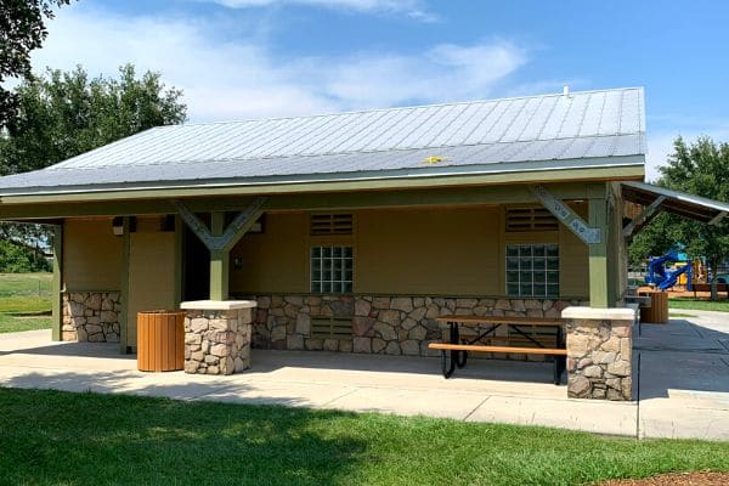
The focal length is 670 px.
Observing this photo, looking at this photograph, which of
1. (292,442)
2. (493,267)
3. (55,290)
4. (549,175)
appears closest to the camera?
(292,442)

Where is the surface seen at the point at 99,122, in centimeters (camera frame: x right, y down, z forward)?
(-1112, -507, 2819)

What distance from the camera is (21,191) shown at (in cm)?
1093

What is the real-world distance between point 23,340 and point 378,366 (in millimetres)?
8623

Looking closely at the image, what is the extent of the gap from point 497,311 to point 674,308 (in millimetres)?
18137

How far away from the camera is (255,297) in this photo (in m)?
13.5

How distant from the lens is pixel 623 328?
8078 mm

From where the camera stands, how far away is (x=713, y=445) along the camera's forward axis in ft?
19.5

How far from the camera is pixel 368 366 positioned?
1102 cm

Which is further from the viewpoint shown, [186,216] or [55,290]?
[55,290]

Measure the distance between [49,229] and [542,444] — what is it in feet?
79.6

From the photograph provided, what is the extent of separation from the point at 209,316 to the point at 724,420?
22.8 feet

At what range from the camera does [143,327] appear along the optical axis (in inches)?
420

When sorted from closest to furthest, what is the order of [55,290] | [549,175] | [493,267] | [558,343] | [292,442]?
[292,442]
[549,175]
[558,343]
[493,267]
[55,290]

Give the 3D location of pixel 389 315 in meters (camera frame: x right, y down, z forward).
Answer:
(0.46, 1.34, 12.47)

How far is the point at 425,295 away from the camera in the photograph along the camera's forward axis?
12.2m

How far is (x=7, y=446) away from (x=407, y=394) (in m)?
4.56

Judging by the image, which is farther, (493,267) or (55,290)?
(55,290)

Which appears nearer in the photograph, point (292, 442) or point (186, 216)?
point (292, 442)

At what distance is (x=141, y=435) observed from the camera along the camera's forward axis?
6520 millimetres

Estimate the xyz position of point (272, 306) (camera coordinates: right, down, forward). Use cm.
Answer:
(-182, 127, 1336)

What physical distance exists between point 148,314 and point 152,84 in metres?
21.2

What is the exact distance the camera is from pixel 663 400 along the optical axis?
8195mm
